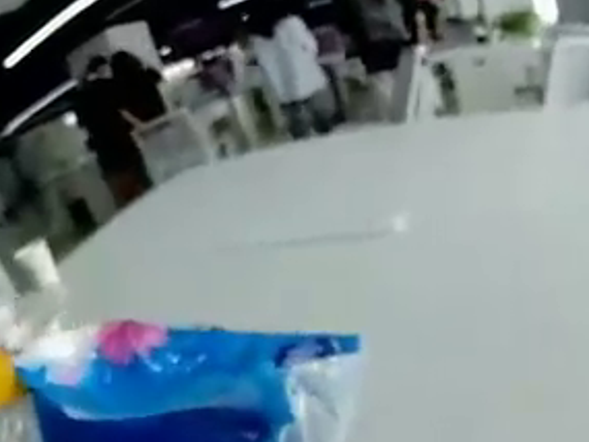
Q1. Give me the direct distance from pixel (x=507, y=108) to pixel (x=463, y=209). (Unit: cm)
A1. 282.5 centimetres

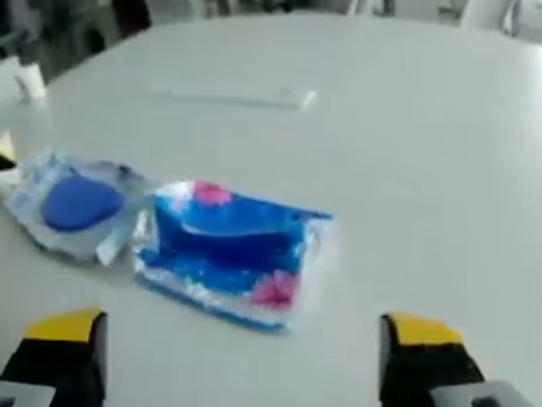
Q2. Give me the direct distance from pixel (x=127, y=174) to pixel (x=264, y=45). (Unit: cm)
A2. 46.7 centimetres

